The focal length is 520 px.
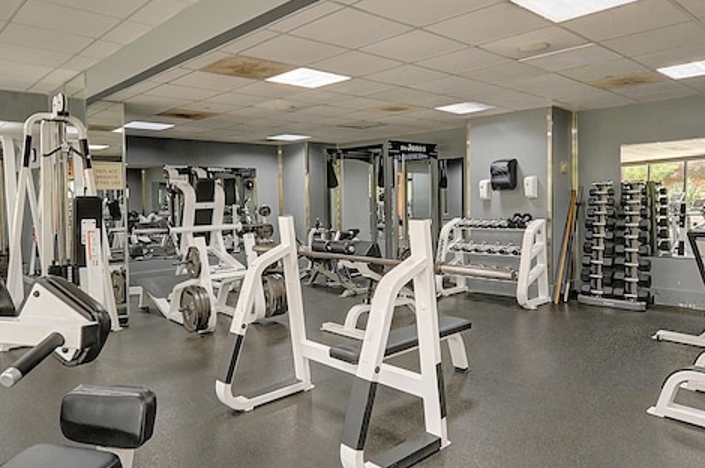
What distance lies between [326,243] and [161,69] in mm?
3823

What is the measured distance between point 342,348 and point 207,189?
3.95 m

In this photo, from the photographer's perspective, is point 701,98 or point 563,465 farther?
point 701,98

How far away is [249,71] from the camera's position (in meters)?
4.81

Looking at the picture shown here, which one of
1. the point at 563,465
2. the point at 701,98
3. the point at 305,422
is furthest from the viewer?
the point at 701,98

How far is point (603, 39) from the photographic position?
12.8 ft

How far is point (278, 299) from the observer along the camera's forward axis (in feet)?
16.8

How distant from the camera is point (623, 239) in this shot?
6.42 meters

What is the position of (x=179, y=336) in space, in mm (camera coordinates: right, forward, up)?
(-1719, 5277, -1016)

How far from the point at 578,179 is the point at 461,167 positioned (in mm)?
2452

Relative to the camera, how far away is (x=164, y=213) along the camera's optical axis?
887cm

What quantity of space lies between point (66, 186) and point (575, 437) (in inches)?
177

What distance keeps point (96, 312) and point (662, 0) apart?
353 cm

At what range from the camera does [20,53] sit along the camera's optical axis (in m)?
4.74

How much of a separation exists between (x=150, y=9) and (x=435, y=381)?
328cm

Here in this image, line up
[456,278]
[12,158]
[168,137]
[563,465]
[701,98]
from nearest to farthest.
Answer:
[563,465] < [12,158] < [701,98] < [456,278] < [168,137]

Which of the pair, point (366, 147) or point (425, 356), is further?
point (366, 147)

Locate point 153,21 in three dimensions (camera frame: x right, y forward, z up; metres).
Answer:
(-1.57, 4.11, 1.69)

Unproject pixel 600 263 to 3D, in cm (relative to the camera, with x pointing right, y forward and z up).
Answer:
(308, 642, -36)

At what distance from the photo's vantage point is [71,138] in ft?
18.2

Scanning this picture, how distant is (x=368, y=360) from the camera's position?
259 centimetres

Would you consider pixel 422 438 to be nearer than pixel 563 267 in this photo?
Yes

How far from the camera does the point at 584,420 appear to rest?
3106mm
